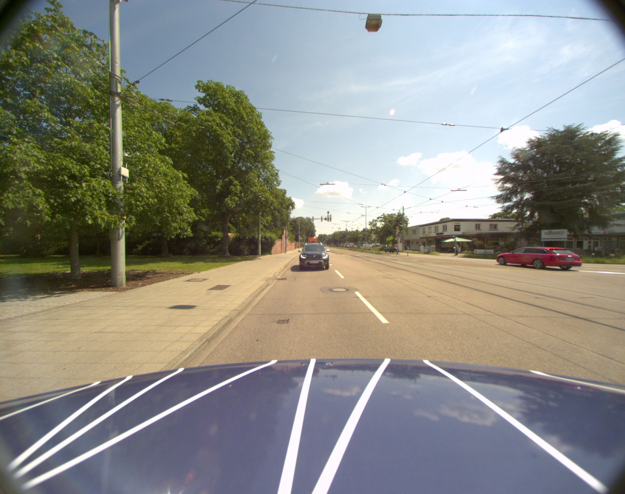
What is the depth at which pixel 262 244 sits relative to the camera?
84.7 ft

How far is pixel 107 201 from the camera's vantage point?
302 inches

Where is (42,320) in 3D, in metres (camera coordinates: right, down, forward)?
(-5.74, 1.49, 4.63)

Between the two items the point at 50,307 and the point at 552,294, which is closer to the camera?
the point at 50,307

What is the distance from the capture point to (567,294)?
742 cm

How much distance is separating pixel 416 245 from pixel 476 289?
202ft

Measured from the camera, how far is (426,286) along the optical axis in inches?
349

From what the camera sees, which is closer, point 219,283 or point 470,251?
point 219,283

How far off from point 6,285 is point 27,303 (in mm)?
4557

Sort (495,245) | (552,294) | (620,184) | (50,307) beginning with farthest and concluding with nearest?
(495,245), (620,184), (552,294), (50,307)

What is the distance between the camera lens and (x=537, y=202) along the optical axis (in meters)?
31.2

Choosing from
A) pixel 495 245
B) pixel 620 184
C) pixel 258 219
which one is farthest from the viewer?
pixel 495 245

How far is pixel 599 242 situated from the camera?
3824cm

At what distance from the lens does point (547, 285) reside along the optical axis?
9.12 metres

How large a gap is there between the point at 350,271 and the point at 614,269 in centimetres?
1869

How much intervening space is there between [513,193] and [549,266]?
96.8ft

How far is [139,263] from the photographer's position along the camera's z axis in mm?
15832

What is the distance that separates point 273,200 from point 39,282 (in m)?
12.8

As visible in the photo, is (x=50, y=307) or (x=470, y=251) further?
(x=470, y=251)

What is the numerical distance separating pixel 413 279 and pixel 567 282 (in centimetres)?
654

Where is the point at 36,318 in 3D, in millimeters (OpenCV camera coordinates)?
(-5947, 1481, 4707)

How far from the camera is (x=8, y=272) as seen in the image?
10875 millimetres

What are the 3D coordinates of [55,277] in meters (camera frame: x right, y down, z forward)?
(-11.60, 1.23, 9.87)
